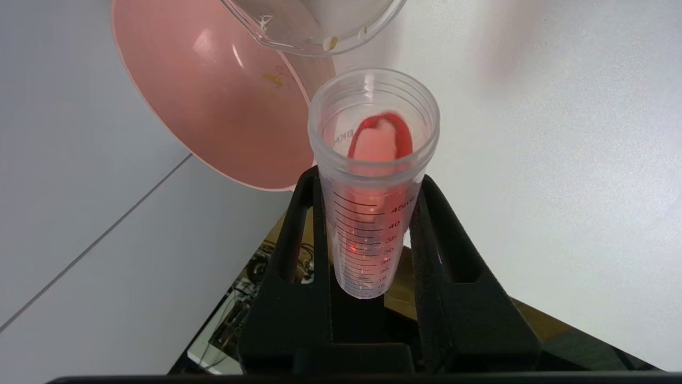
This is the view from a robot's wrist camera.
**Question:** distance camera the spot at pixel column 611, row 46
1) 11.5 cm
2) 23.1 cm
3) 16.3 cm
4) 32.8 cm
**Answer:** 3

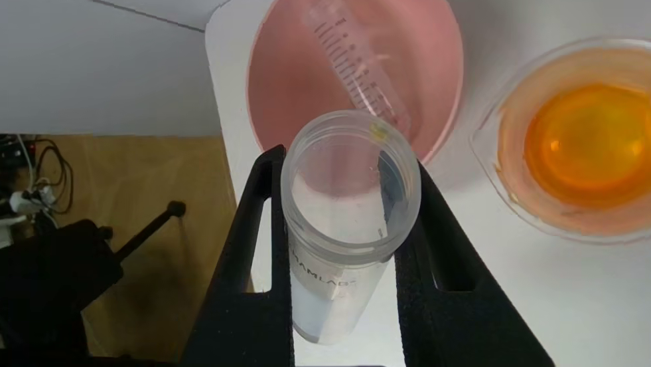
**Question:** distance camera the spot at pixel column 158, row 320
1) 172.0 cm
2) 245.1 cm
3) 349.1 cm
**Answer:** 1

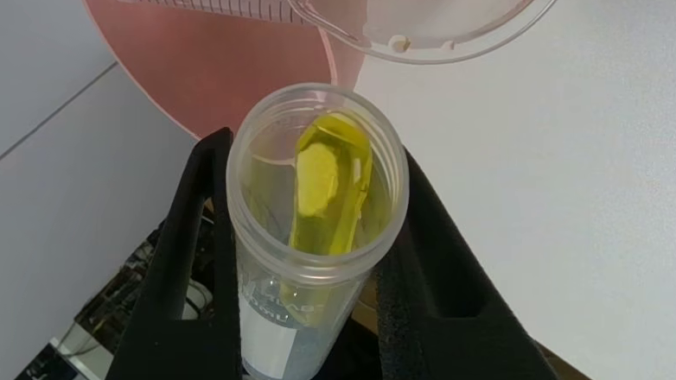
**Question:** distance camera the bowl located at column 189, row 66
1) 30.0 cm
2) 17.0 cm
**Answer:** 1

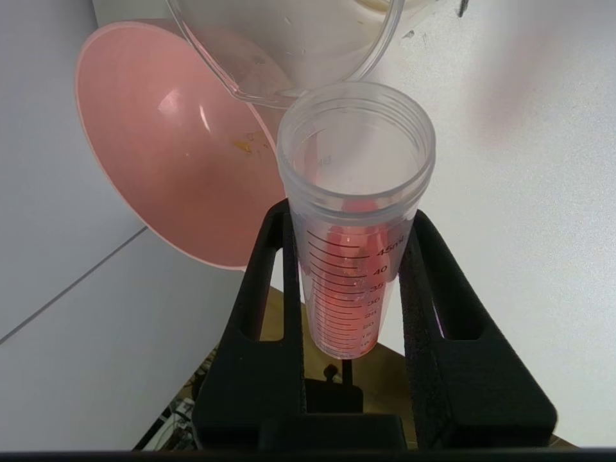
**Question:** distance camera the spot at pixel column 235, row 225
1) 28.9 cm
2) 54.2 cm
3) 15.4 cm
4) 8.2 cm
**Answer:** 1

